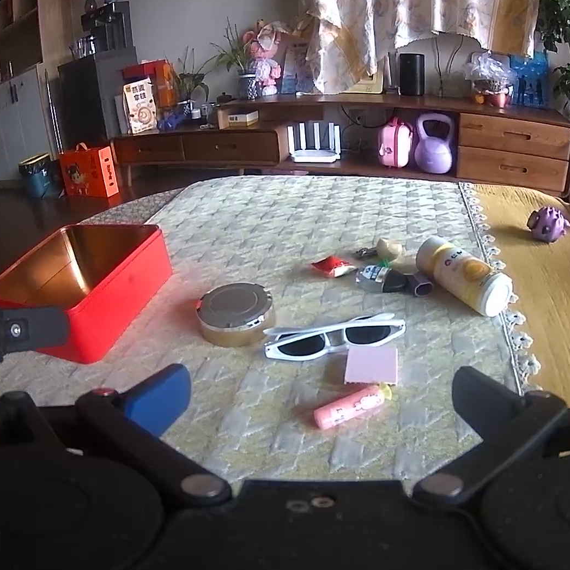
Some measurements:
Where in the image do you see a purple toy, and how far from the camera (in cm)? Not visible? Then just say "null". (544, 224), 49.1 cm
